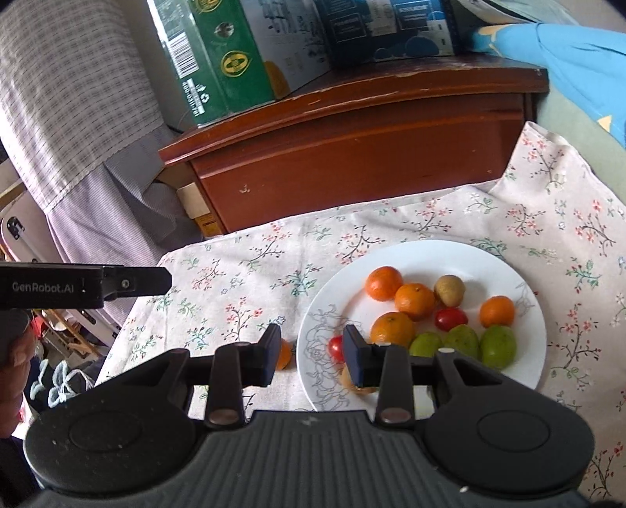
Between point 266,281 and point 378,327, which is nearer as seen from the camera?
point 378,327

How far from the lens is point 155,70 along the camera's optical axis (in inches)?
22.31

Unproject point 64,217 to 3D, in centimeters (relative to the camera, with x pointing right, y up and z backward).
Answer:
(-52.8, 9.8, -46.1)

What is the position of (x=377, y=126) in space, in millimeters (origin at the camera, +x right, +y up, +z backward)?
(75, 151, -291)

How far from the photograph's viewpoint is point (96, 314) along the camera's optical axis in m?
0.701

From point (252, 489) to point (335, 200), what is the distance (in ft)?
1.166

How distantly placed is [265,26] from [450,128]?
240mm

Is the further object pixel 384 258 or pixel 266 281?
pixel 266 281

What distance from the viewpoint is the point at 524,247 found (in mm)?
240

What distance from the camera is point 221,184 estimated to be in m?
0.372

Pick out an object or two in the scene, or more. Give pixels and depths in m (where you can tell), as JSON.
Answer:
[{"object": "brown kiwi", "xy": [450, 290], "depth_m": 0.214}, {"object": "white plate", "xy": [521, 364], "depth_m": 0.159}, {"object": "loose orange", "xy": [282, 355]}]

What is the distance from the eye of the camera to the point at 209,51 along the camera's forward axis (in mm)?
241

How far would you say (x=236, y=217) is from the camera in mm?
408

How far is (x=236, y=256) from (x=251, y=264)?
1.57 inches

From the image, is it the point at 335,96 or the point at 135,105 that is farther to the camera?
the point at 135,105

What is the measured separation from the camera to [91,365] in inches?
26.26

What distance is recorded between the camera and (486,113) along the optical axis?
0.253m

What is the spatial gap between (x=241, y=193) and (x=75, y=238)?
44.1cm
